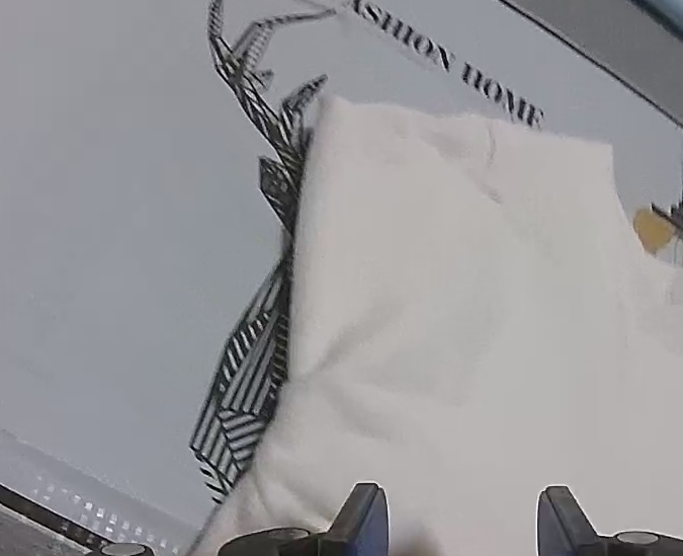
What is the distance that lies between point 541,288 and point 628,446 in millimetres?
77

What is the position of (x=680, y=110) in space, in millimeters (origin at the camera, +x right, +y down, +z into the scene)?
(204, -105, 421)

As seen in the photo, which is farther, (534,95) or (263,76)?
(534,95)

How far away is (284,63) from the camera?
12.36 inches

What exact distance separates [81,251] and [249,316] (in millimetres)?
62

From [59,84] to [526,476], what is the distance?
23.1cm

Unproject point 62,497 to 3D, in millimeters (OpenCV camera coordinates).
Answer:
(-85, 63, 208)

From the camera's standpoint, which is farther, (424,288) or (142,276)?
(424,288)

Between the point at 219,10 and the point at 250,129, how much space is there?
0.06m

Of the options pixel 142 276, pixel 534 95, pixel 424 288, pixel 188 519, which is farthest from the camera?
pixel 534 95

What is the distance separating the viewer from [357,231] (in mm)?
280

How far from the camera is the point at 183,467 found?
22.7cm

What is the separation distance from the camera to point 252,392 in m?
0.25

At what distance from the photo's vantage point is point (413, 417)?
0.859 feet

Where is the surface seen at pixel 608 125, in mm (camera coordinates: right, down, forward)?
(142, -84, 385)

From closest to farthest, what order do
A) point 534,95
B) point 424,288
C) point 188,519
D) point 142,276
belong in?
1. point 188,519
2. point 142,276
3. point 424,288
4. point 534,95

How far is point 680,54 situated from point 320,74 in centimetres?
27.8

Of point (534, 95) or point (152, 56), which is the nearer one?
point (152, 56)

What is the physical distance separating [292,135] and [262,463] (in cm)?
13.3

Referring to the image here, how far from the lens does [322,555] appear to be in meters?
0.10

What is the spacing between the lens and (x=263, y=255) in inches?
10.65

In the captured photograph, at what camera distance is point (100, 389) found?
0.23 m

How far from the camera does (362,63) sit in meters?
0.33
